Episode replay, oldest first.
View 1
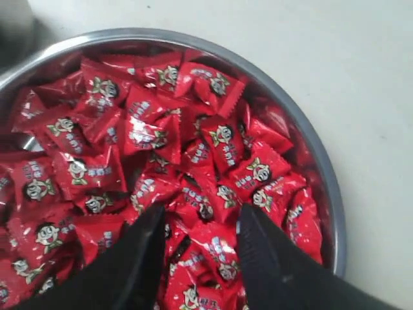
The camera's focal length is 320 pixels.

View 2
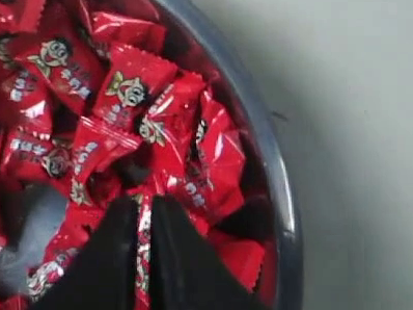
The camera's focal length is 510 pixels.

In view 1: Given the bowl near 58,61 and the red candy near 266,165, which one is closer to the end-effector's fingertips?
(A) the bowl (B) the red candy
(B)
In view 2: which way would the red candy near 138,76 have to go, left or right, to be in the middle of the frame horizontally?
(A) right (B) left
(A)
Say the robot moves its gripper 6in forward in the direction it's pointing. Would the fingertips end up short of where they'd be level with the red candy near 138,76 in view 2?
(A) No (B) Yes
(A)
